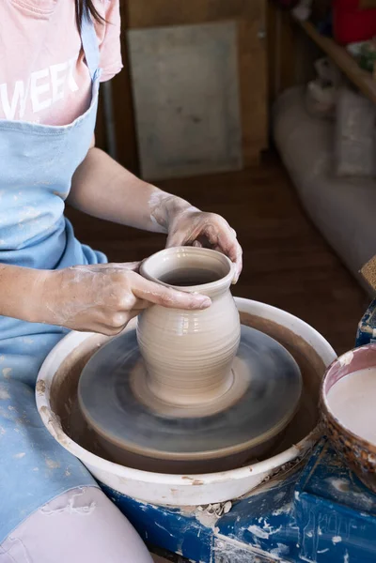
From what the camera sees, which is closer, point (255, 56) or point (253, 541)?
point (253, 541)

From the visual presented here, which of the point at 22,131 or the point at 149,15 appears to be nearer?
the point at 22,131

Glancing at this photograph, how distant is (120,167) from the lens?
4.93ft

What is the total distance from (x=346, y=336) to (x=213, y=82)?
5.85 feet

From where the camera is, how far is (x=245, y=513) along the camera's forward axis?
0.95 meters

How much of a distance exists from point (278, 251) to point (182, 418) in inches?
81.8

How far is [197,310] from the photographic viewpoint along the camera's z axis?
1041 millimetres

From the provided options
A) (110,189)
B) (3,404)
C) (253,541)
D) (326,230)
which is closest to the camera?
(253,541)

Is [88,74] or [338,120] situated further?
[338,120]

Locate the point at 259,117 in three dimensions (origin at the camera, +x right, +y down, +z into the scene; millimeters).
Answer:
(403, -920, 3869)

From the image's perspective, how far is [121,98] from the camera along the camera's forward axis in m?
3.74

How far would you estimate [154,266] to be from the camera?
1116 mm

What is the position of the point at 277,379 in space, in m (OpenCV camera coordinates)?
(0.15, 0.17, 1.16)

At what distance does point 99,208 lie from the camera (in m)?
1.48

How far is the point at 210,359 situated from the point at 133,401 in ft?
0.52

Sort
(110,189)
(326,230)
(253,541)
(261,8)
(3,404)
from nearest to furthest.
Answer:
(253,541) < (3,404) < (110,189) < (326,230) < (261,8)

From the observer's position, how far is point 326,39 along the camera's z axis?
3.43m

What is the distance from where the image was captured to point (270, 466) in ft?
3.07

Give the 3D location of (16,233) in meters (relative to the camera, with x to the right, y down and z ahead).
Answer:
(-0.31, -0.09, 1.25)

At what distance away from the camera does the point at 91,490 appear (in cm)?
101

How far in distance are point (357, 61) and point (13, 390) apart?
8.10 ft

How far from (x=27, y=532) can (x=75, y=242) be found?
0.63 m

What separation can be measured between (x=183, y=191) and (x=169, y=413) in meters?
2.64
